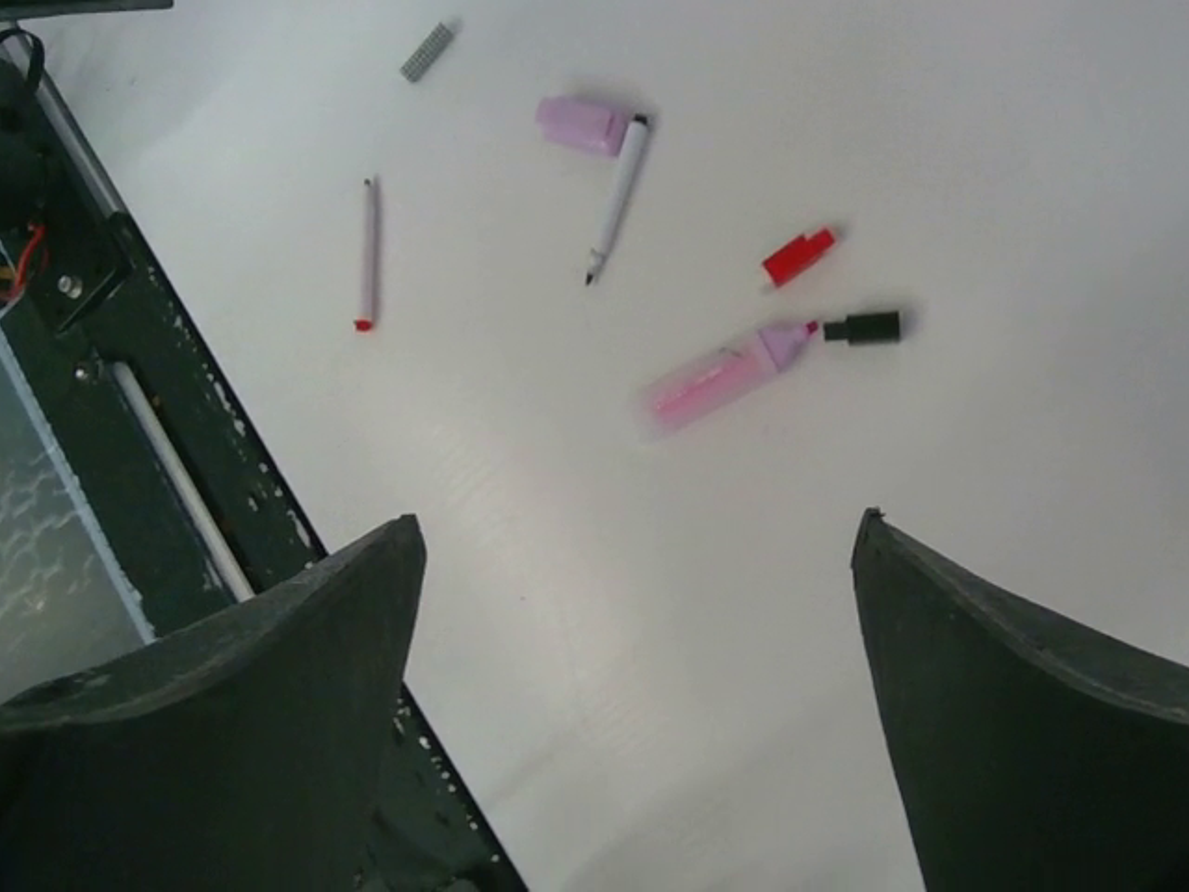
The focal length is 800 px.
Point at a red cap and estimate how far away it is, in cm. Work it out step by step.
Position in the image: (805, 249)
Edge pixels: (769, 276), (831, 231)
Size in pixels = √((831 − 769)² + (276 − 231)²) = 77 px
Physical size ≈ 3.4 cm
Depth = focal length × physical size / size in pixels = 800 × 3.4 / 77 = 35.3 cm
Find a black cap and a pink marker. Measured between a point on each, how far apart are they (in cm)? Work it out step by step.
Black cap: pixel (872, 326), depth ≈ 35.5 cm
Pink marker: pixel (762, 354), depth ≈ 36.7 cm
Offset in the image plane ≈ 4.8 cm
Depth offset = 36.7 − 35.5 = 1.2 cm
Distance = √(offset in the image plane² + depth offset²) = √(4.8² + 1.2²) = 4.9 cm
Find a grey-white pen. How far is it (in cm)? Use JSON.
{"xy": [636, 138], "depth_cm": 39.8}
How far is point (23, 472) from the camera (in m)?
0.51
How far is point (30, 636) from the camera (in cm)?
49.7
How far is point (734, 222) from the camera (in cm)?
38.7
